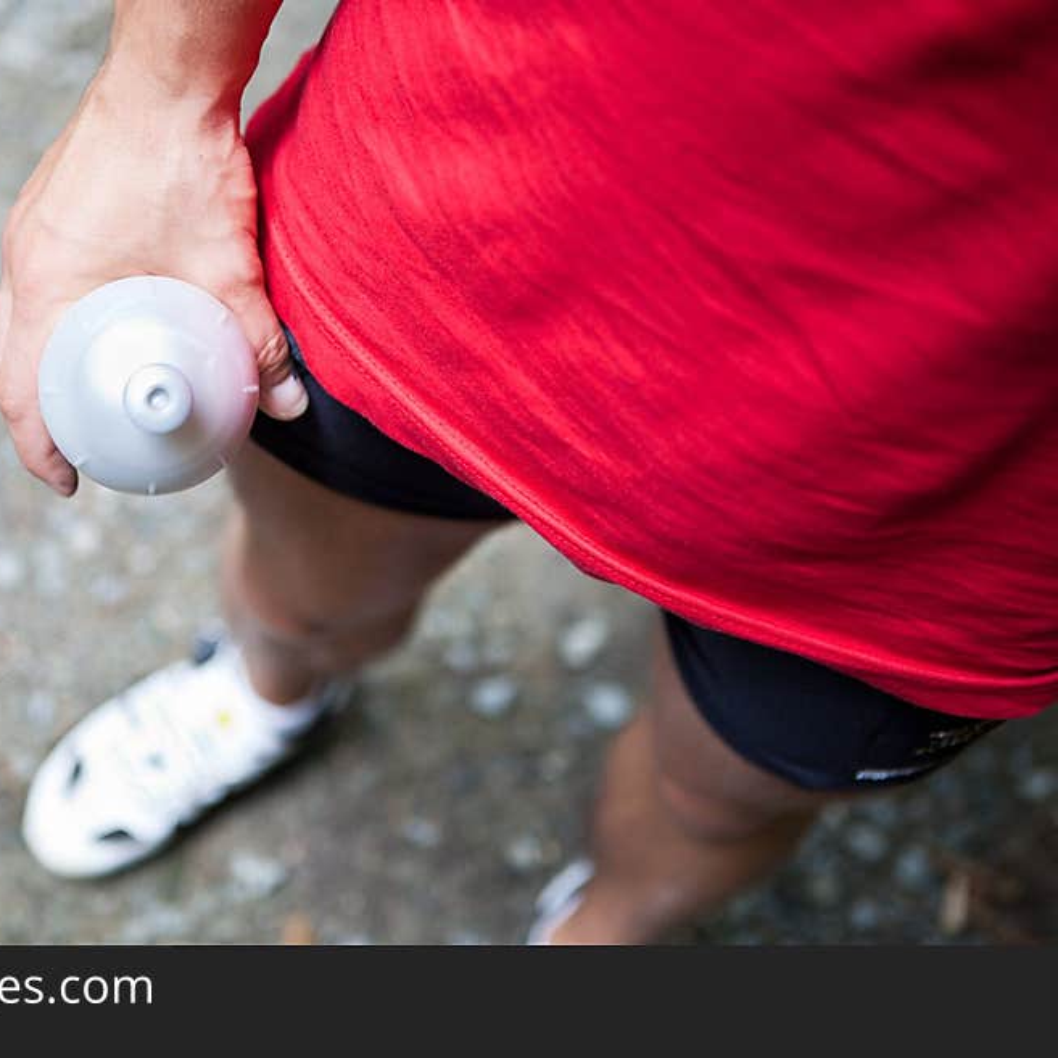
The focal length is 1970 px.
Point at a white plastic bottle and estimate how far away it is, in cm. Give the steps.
Location: (148, 385)
Edge pixels: (55, 329), (243, 440)
Apparent span = √((243 − 55)² + (440 − 329)²) = 218 px
True span ≈ 8.3 cm
Distance from the camera = focal length × true span / apparent span = 1970 × 8.3 / 218 = 75.0 cm
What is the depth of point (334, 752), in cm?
132.1
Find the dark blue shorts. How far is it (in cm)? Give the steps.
Location: (715, 667)
Edge pixels: (258, 416), (928, 770)
Apparent span = √((928 − 258)² + (770 − 416)²) = 758 px
True span ≈ 31.6 cm
Distance from the camera = focal length × true span / apparent span = 1970 × 31.6 / 758 = 82.1 cm
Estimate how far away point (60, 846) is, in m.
1.249
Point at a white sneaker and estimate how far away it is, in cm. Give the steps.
Location: (158, 764)
Edge pixels: (26, 841), (345, 683)
Apparent span = √((345 − 26)² + (841 − 683)²) = 356 px
True span ≈ 22.5 cm
Distance from the camera = focal length × true span / apparent span = 1970 × 22.5 / 356 = 124.5 cm
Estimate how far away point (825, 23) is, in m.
0.619
